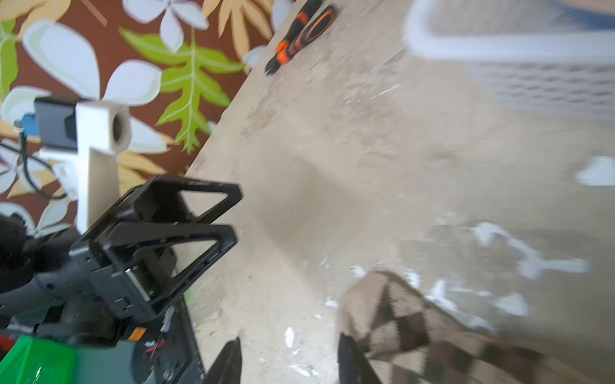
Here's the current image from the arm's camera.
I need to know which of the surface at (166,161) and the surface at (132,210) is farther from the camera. the surface at (166,161)
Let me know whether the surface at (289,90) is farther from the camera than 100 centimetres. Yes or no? no
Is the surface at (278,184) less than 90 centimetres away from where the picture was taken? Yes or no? yes
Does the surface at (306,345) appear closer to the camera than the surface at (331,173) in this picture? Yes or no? yes
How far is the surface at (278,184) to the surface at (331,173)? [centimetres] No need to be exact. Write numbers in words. nine centimetres
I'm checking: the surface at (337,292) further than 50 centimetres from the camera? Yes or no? no
